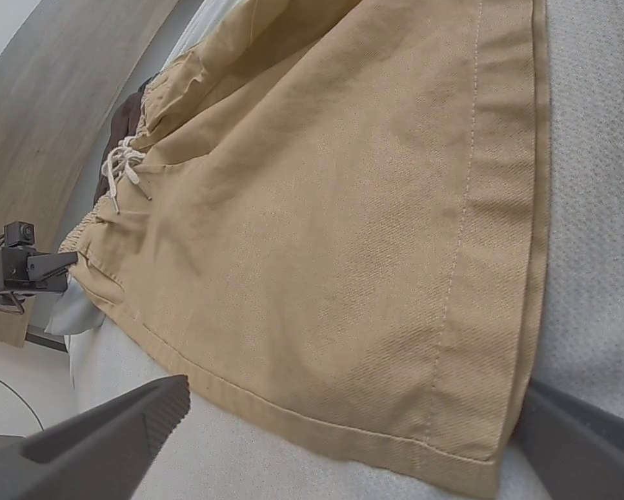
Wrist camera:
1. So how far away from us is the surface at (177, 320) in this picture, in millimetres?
201 millimetres
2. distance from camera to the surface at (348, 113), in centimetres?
14 centimetres
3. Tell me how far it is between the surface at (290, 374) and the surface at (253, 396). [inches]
1 inch
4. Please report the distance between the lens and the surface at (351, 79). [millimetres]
138 millimetres
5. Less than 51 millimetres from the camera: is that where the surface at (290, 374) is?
no
